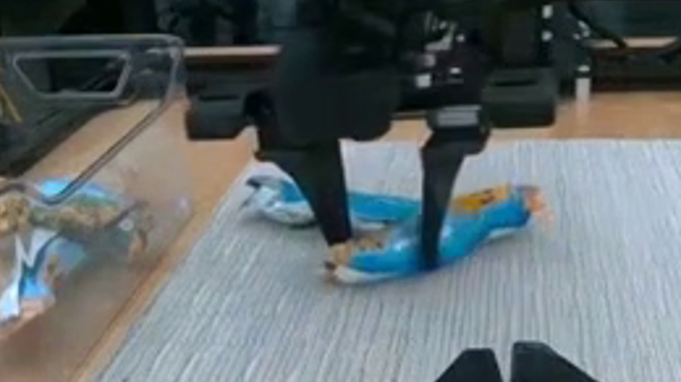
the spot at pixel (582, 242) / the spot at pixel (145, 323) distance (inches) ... 9
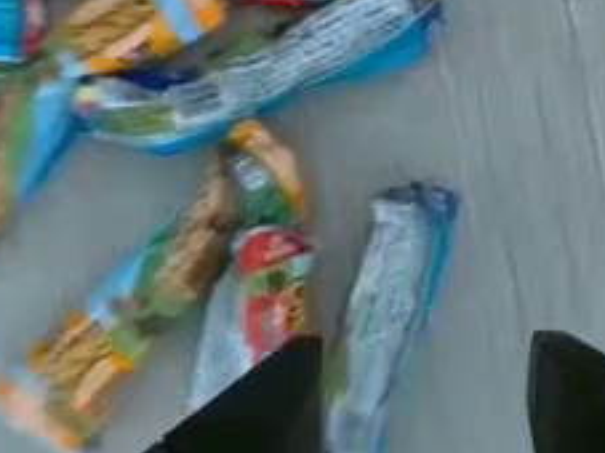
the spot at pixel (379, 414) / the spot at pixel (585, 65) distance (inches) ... 6
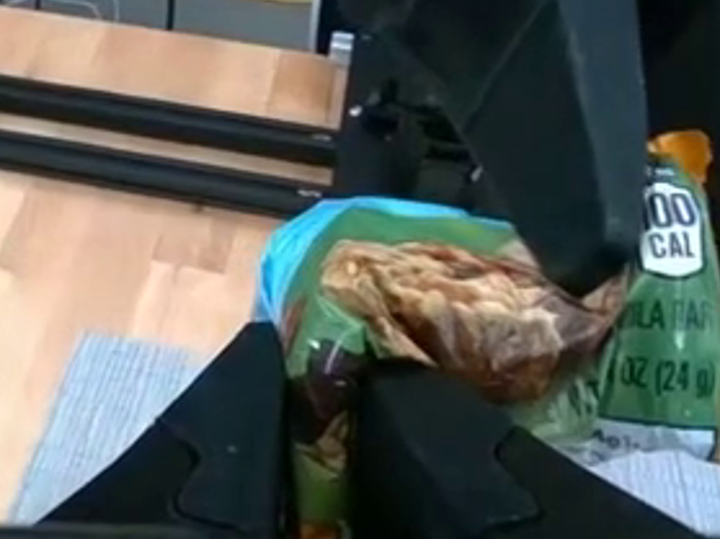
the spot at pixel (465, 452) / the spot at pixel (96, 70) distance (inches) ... 24
